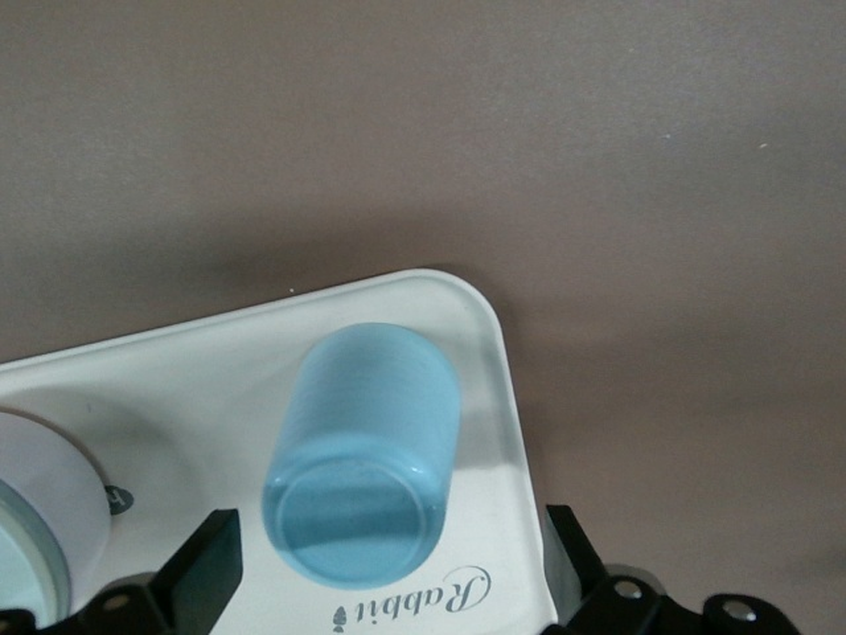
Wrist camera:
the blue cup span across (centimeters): 5.5
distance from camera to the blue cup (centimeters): 14.3
